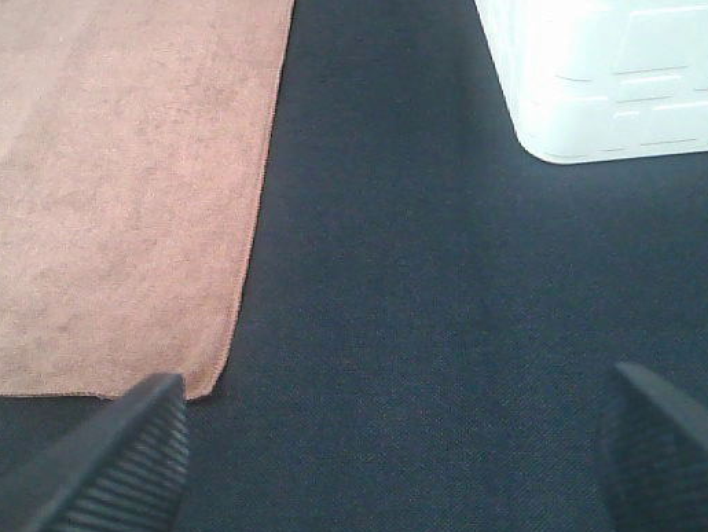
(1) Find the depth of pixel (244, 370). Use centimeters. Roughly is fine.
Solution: 37
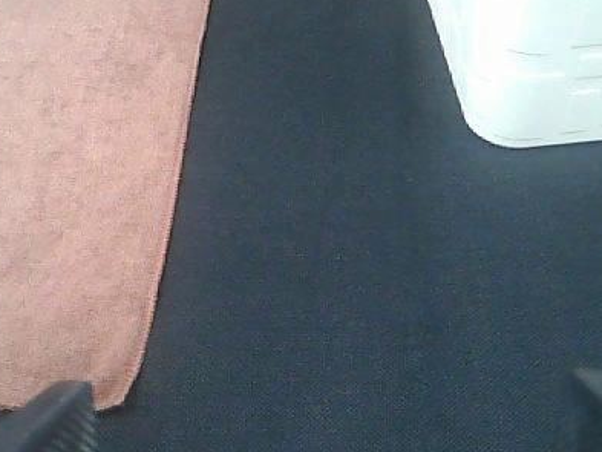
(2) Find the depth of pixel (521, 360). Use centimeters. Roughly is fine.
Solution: 35
